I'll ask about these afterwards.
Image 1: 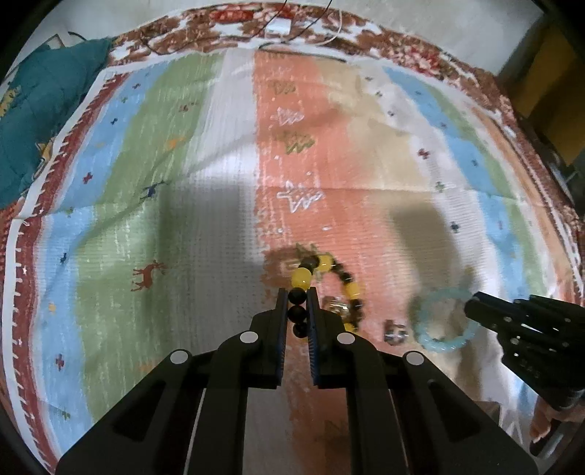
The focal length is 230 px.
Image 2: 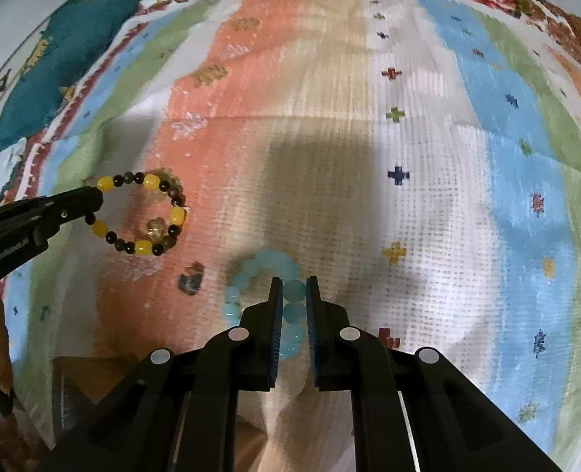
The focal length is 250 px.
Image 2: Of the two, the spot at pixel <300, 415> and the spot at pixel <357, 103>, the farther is the spot at pixel <357, 103>.
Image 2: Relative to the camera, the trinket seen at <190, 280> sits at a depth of 0.168 m.
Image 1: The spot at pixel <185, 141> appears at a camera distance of 0.219 m.
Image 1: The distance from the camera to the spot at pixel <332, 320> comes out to 0.092 m.
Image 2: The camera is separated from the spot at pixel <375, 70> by 0.198 m.
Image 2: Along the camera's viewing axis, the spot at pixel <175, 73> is 0.255 m out.
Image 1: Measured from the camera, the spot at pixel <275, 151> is 0.216 m away.
